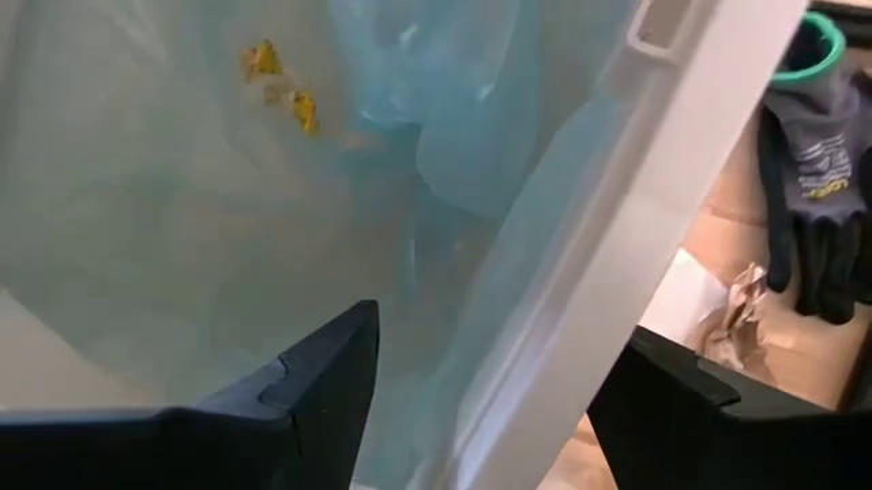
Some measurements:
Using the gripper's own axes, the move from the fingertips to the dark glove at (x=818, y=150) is 11 inches right, 0 inches up and 9 inches forward.
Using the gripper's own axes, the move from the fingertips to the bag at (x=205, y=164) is 5 inches left, 1 inch up and 5 inches forward.
